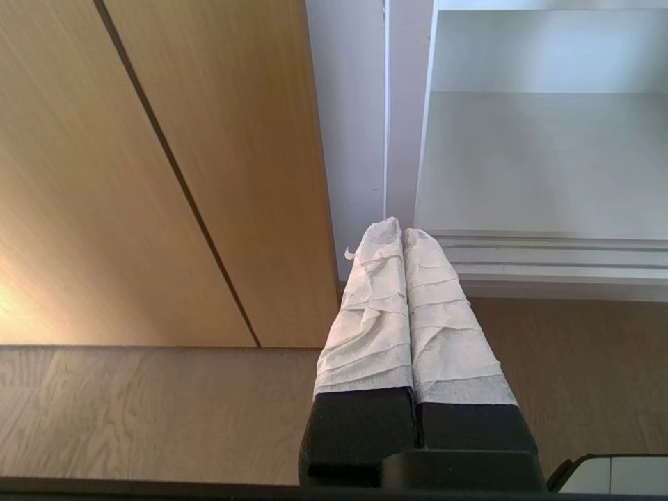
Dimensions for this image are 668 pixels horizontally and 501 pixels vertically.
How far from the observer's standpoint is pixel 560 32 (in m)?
1.054

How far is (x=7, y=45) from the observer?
412 mm

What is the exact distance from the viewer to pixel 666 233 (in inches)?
34.58

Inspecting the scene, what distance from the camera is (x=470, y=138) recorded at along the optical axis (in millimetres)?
1084

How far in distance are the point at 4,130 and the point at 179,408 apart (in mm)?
539

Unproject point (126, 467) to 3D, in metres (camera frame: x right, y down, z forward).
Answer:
(-0.353, 0.369, 0.775)

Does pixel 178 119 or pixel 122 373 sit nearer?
pixel 178 119

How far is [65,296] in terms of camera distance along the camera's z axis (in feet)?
2.446

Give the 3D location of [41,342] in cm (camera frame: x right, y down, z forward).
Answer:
(-56.6, 17.9, 89.3)

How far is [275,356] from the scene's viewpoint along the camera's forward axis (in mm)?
866

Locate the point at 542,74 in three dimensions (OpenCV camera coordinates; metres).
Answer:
(0.538, -0.455, 1.142)

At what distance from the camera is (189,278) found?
2.255ft

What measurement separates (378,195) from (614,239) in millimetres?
539

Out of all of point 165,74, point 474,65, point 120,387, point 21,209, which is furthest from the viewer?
point 474,65

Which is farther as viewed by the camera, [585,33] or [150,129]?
[585,33]

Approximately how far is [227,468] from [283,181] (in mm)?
516

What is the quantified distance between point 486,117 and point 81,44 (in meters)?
0.957

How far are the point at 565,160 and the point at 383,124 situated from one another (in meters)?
0.649

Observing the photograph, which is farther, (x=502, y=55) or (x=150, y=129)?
(x=502, y=55)

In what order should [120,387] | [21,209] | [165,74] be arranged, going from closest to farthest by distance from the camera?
[165,74]
[21,209]
[120,387]

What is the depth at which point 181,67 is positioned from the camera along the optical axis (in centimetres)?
41.7

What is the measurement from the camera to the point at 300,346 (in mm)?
853

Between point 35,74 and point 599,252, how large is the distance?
3.049 feet
